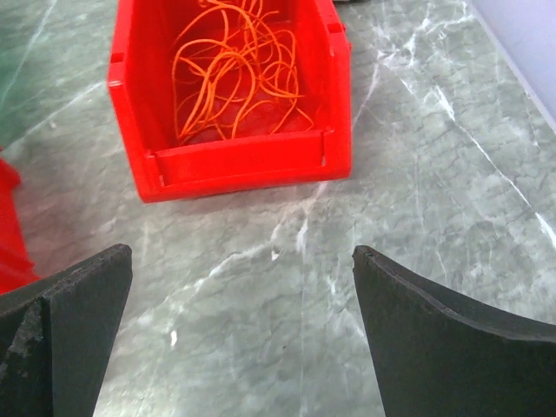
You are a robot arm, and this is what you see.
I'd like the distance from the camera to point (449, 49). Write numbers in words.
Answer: twenty-nine centimetres
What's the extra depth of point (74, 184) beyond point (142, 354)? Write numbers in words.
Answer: five centimetres
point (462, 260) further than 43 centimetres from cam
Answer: no
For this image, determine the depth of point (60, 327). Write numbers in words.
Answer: nine centimetres
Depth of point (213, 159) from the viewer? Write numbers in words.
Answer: twenty-one centimetres
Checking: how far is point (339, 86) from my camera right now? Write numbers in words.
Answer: nineteen centimetres
